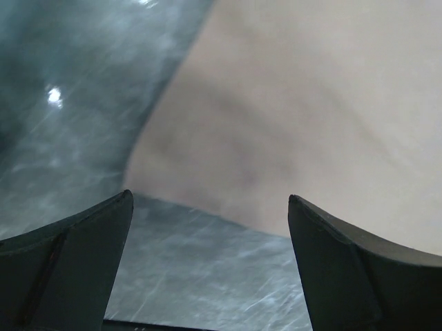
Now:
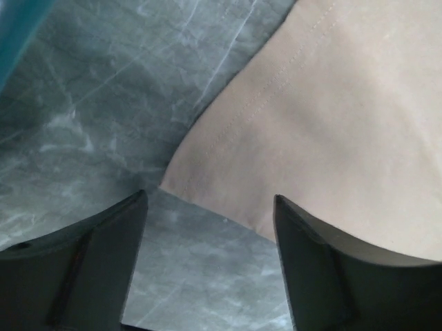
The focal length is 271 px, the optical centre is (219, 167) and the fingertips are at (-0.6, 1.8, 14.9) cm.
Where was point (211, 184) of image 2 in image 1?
[171, 179]
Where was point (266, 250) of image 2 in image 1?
[237, 233]
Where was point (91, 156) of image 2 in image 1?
[58, 170]
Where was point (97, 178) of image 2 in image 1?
[67, 189]
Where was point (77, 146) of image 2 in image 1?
[45, 163]
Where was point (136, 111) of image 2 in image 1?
[90, 125]
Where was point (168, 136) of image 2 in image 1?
[123, 143]
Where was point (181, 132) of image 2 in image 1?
[132, 137]
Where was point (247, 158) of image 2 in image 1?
[199, 152]
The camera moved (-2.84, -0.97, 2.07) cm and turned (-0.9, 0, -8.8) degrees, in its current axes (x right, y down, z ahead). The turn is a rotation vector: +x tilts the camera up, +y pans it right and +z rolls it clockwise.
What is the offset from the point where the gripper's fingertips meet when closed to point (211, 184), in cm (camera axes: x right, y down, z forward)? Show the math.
Same point in image 1: (171, 179)
Lens distortion: small
With the camera's turn undone = (171, 179) rotated by (0.9, 0, 8.8) degrees = (170, 167)
Disparity in x = 170 - 211 = -41 px
Pixels from centre = 170 - 219 = -49 px
Depth = (focal length * move right - pixels from centre * move ahead) / disparity = (271 * (-2.84) - (-49) * 2.07) / (-41) = (-769.64 - (-101.43)) / (-41) = -668.21 / (-41) = 16.3 cm
Right of the camera = (x - centre x) * depth / focal length = (211 - 219) * 16.3 / 271 = -0.5 cm
Down from the camera = (y - centre y) * depth / focal length = (184 - 167) * 16.3 / 271 = 1.0 cm
Offset = (right, down, depth) - fingertips = (-0.5, 1.0, 16.3) - (-0.6, 1.8, 14.9) = (0.1, -0.8, 1.4) cm
Between the fingers? maybe
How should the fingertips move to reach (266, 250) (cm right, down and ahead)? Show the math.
Same point in image 1: (237, 233)
Lens distortion: small
With the camera's turn undone = (237, 233) rotated by (0.9, 0, 8.8) degrees = (227, 230)
Disparity in x = 227 - 266 = -39 px
Pixels from centre = 227 - 219 = 8 px
Depth = (focal length * move right - pixels from centre * move ahead) / disparity = (271 * (-2.84) - 8 * 2.07) / (-39) = (-769.64 - 16.56) / (-39) = -786.2 / (-39) = 20.2 cm
Right of the camera = (x - centre x) * depth / focal length = (266 - 219) * 20.2 / 271 = 3.5 cm
Down from the camera = (y - centre y) * depth / focal length = (250 - 167) * 20.2 / 271 = 6.2 cm
Offset = (right, down, depth) - fingertips = (3.5, 6.2, 20.2) - (-0.6, 1.8, 14.9) = (4.1, 4.4, 5.3) cm
Between the fingers? no
